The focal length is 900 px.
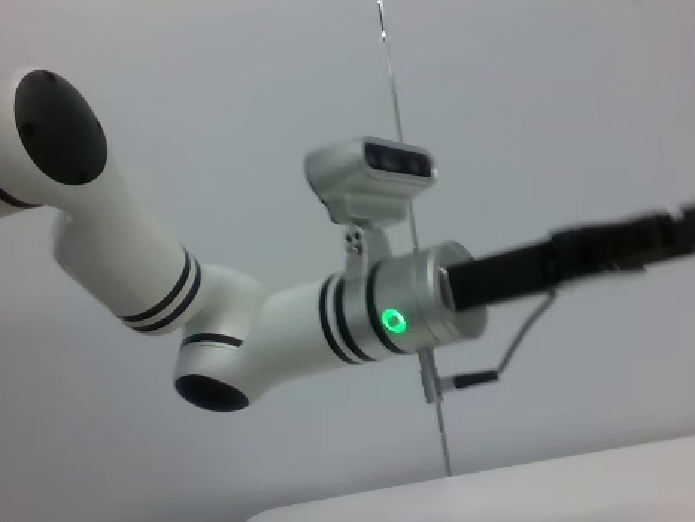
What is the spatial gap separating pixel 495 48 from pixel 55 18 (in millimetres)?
420

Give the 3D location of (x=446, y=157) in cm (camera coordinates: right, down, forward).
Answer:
(9.7, -10.1, 87.9)

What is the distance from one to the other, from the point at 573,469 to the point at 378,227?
0.413 m

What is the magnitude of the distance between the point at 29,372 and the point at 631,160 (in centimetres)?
61.7

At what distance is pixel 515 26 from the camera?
2.864 ft

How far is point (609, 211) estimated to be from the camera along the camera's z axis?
89.0cm

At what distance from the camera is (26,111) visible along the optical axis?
477mm

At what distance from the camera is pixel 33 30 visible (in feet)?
2.799

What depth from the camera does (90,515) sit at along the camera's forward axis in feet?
2.892

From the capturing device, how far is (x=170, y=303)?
575mm

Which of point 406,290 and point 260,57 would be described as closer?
point 406,290

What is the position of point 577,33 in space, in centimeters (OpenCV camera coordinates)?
(22.4, -22.2, 87.6)

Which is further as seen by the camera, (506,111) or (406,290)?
(506,111)

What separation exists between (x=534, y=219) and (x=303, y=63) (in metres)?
0.273

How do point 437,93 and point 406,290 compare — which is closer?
point 406,290

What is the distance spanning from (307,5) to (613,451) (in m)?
0.530

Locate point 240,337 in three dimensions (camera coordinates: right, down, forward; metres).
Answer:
(-0.071, 0.051, 0.600)

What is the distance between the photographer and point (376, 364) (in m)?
0.884

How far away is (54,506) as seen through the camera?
87.9cm

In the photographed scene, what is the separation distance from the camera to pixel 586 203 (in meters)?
0.889

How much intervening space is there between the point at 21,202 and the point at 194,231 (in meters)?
0.374
